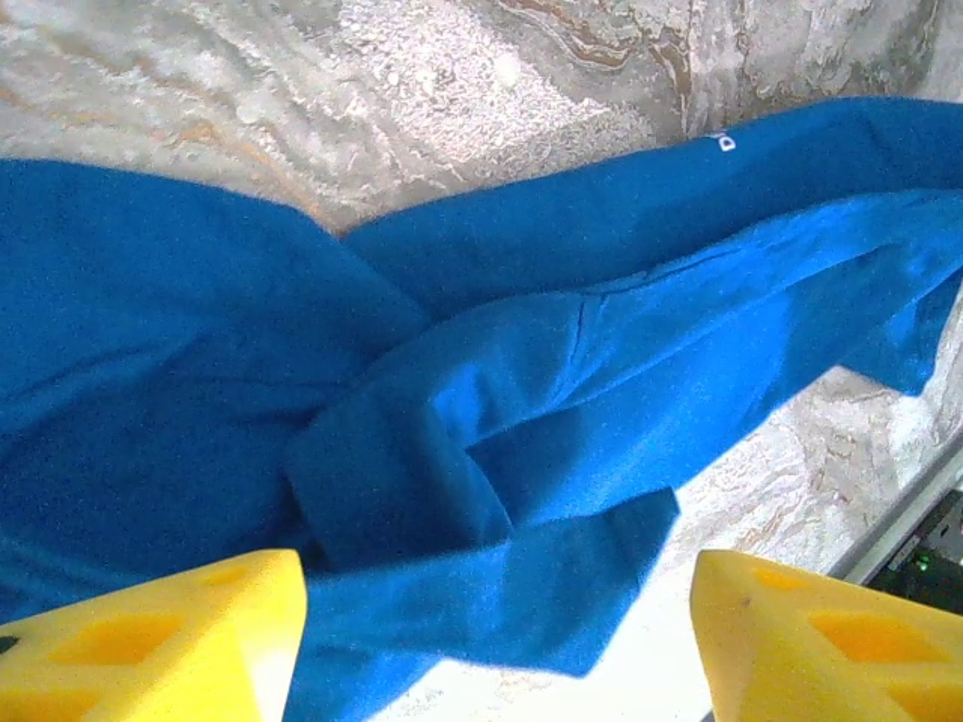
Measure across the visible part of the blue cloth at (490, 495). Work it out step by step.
Physical size ≈ 15.0 cm
Endpoints: (469, 194), (503, 663)
Size in pixels = sqrt((503 - 469)^2 + (663 - 194)^2) = 470 px
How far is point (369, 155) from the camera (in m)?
0.199
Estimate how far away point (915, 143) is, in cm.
27.7
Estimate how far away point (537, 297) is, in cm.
18.9
